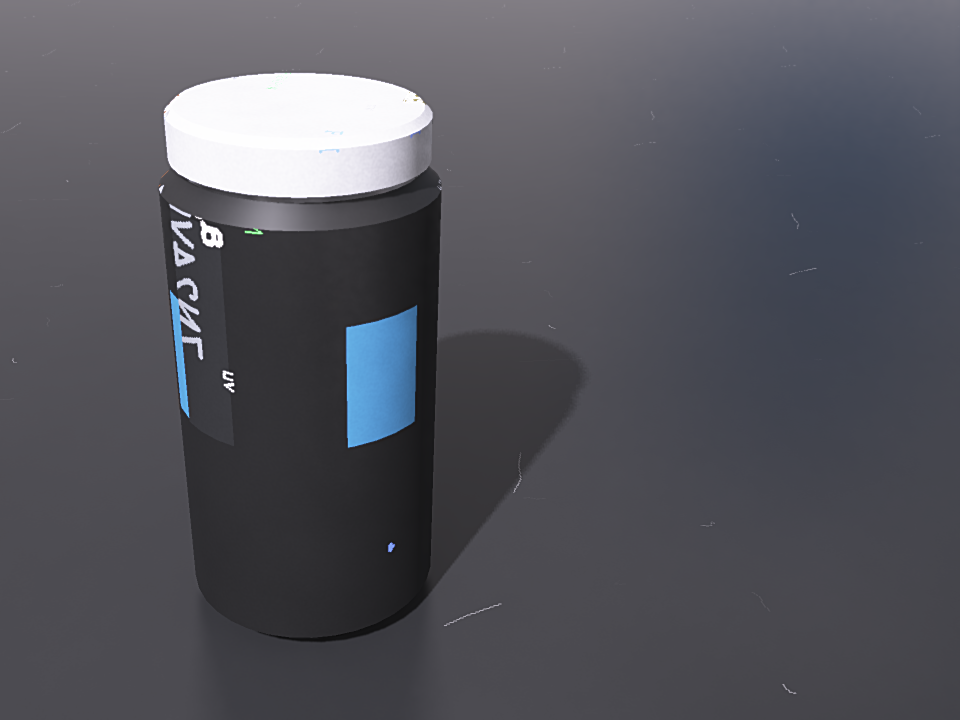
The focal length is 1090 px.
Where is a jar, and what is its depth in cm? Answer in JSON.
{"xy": [304, 344], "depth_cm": 25.9}
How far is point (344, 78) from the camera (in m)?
0.291
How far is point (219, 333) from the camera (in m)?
0.262
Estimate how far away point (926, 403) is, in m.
0.449
